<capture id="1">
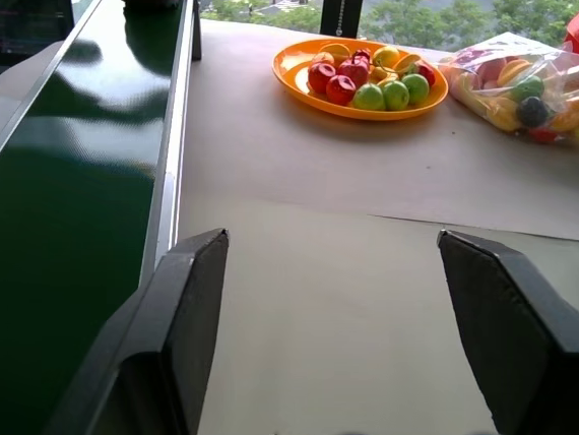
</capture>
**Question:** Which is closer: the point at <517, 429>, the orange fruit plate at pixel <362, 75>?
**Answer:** the point at <517, 429>

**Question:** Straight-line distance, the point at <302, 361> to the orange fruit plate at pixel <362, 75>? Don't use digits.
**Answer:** thirty centimetres

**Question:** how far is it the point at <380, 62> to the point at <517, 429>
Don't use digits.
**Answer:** forty-four centimetres

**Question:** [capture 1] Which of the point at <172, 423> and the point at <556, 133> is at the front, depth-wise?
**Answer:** the point at <172, 423>

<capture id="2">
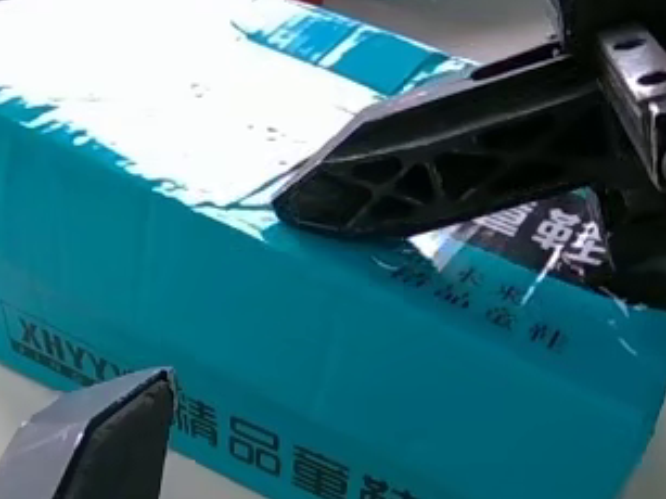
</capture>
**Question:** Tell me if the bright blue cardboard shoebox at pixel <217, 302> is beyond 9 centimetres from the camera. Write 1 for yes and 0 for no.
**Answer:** 1

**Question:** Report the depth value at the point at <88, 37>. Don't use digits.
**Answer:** twenty-five centimetres

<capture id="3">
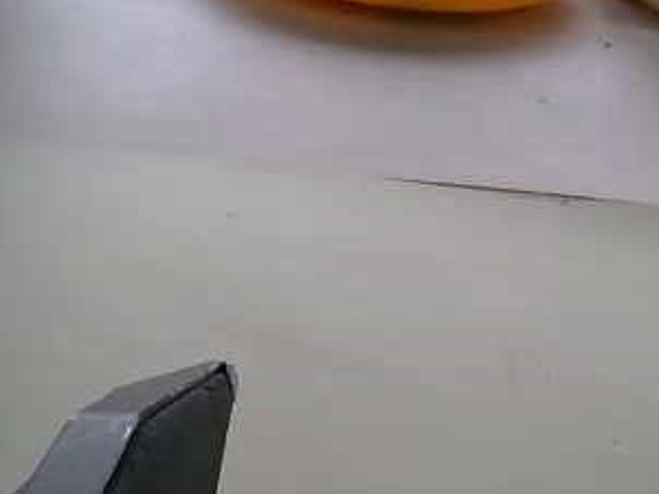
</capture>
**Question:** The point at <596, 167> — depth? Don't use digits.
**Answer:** twenty-nine centimetres

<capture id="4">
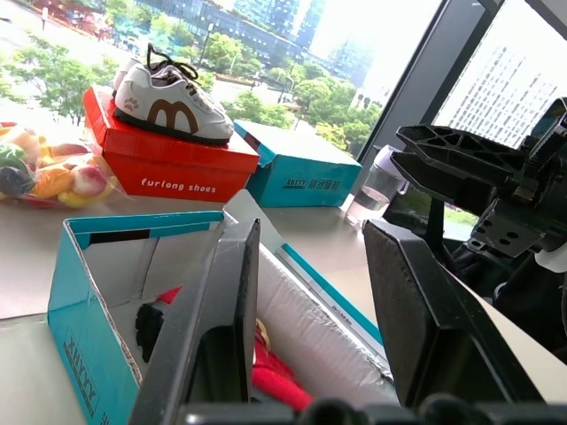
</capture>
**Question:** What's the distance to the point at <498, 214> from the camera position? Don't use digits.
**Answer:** nineteen centimetres

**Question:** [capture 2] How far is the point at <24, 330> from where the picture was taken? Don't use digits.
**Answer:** twenty-five centimetres

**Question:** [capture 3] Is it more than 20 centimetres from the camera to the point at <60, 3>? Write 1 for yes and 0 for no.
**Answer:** 1

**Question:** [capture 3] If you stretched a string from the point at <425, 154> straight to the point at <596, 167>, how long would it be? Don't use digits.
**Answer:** six centimetres

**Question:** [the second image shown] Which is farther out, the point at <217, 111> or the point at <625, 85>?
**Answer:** the point at <217, 111>

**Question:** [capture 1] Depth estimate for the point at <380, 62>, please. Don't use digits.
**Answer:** forty-five centimetres

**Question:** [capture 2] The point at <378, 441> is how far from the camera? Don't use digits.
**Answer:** twenty centimetres

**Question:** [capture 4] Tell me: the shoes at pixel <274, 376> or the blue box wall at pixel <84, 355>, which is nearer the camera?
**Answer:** the blue box wall

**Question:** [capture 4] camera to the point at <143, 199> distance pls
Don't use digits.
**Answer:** forty-four centimetres

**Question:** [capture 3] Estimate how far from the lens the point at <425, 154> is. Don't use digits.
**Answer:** twenty-eight centimetres

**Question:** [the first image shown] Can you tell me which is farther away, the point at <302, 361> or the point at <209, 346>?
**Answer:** the point at <302, 361>

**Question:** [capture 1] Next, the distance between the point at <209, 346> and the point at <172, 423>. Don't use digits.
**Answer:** two centimetres

